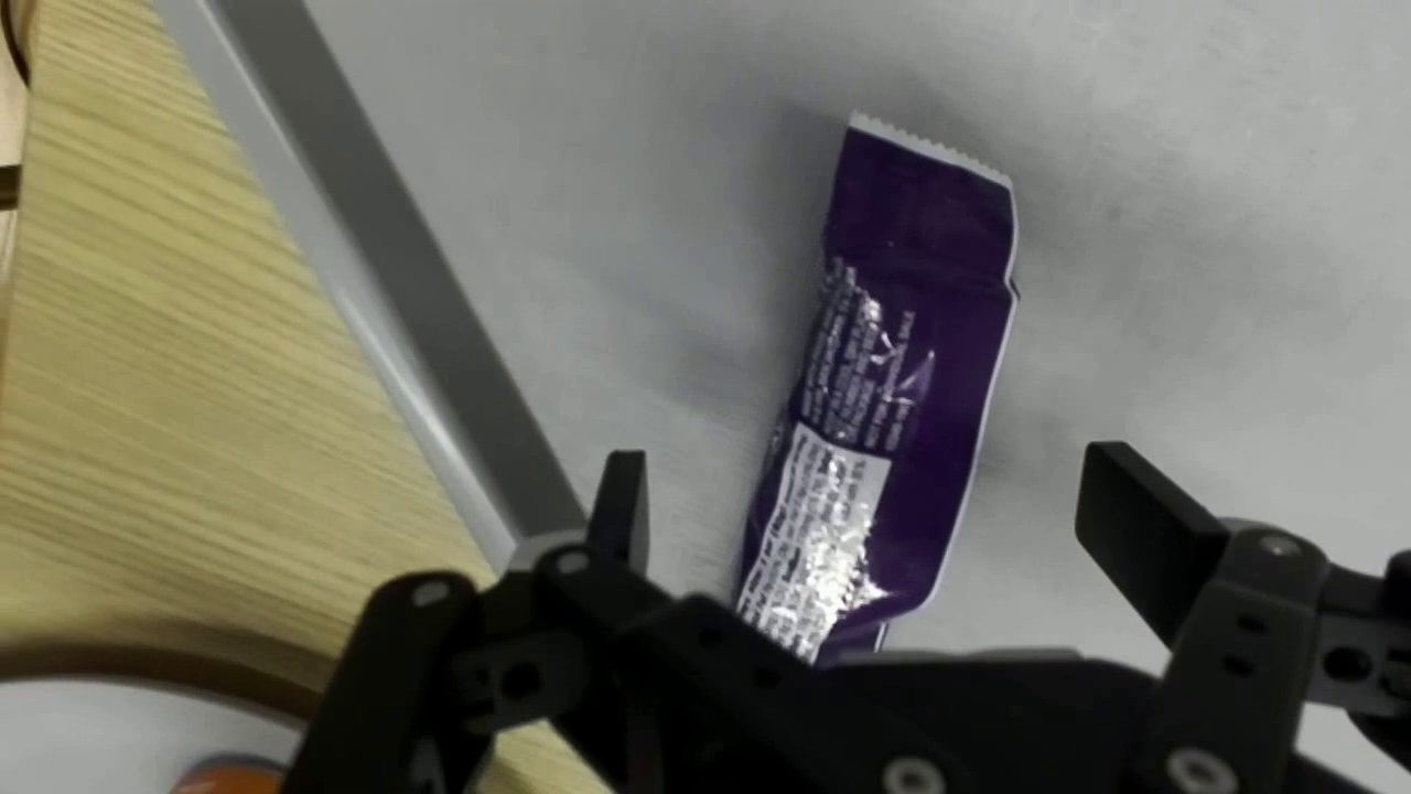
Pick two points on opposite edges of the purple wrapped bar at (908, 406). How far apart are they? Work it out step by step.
True size: about 3.8 cm
Edges: (797, 379), (984, 426)
Size in pixels = sqrt((984 - 797)^2 + (426 - 379)^2) = 193 px
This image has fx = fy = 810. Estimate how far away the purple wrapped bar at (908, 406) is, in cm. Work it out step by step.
Depth = focal length * true size / size in pixels = 810 * 3.8 / 193 = 15.9 cm
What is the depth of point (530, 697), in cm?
11.7
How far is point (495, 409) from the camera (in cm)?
18.5
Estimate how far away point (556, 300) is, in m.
0.181
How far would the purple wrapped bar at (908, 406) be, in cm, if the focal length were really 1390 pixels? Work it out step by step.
Depth = focal length * true size / size in pixels = 1390 * 3.8 / 193 = 27.4 cm
